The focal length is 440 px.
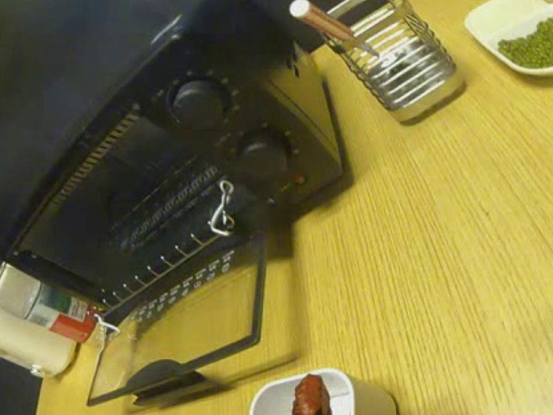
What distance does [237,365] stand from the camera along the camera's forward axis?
0.995 ft

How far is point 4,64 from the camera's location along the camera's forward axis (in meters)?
0.564

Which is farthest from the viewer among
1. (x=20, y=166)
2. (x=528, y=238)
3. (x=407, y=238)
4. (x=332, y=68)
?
(x=20, y=166)

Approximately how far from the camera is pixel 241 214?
13.32 inches

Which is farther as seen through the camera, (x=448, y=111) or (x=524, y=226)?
(x=448, y=111)

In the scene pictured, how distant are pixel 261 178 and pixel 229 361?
0.161 m

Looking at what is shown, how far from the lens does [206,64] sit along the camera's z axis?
260 mm

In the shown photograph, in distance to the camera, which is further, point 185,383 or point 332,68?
point 332,68

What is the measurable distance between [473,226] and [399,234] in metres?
0.054

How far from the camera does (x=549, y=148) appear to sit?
0.219 m

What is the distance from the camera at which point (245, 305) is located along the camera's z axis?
30.2cm

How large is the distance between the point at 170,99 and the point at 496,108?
0.226 m

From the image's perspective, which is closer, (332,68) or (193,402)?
(193,402)

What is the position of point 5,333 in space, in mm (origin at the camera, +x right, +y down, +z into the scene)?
(-409, 196, 521)

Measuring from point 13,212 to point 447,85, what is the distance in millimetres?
837

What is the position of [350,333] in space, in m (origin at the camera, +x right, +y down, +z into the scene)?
(0.045, 0.087, 0.248)

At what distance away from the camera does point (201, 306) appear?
13.69 inches

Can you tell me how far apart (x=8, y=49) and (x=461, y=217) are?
2.268 ft

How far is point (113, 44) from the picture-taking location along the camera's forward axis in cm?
56.6

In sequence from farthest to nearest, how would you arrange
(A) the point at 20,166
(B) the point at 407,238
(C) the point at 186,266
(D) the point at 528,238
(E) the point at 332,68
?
(A) the point at 20,166 > (E) the point at 332,68 > (C) the point at 186,266 > (B) the point at 407,238 > (D) the point at 528,238

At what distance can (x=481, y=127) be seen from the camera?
0.273 meters

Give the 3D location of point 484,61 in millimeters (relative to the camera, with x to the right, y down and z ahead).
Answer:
(170, -144, 312)

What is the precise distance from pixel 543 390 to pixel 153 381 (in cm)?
28.0
